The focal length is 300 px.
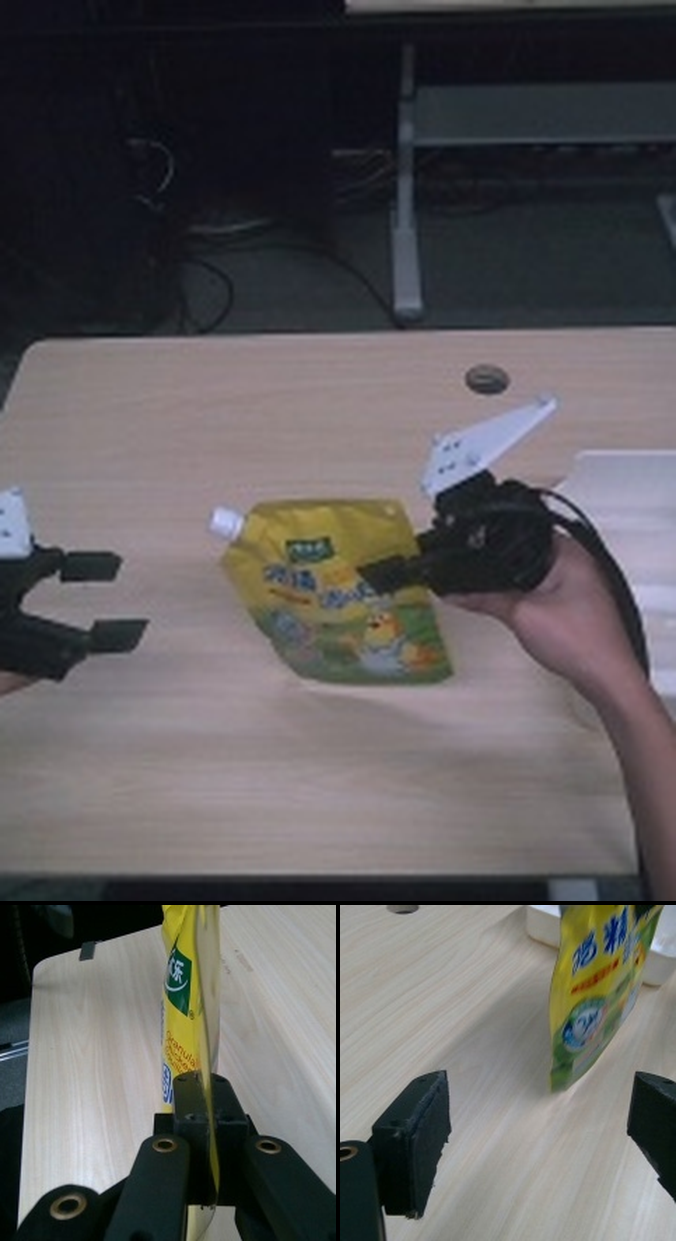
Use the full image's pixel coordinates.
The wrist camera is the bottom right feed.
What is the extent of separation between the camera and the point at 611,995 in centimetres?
21.5

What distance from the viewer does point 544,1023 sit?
346 millimetres

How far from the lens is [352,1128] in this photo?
0.252 metres

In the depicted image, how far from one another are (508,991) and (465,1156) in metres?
0.216

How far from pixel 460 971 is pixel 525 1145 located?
0.246 meters

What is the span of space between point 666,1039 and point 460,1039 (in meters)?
0.234

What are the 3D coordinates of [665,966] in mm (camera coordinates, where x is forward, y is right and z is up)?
(376, 198, 135)

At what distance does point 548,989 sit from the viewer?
0.384m

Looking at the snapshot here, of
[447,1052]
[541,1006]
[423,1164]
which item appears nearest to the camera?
[423,1164]

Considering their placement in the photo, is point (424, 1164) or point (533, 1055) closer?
point (424, 1164)

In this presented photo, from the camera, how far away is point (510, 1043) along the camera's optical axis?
323 millimetres

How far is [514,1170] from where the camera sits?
0.242 metres

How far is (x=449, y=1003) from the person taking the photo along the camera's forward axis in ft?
1.157

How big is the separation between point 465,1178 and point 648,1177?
0.489 feet

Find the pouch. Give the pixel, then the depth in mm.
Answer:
[595,989], 197 mm

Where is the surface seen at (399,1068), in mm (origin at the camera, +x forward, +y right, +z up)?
(292, -103, 5)

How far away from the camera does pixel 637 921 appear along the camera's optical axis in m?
0.191
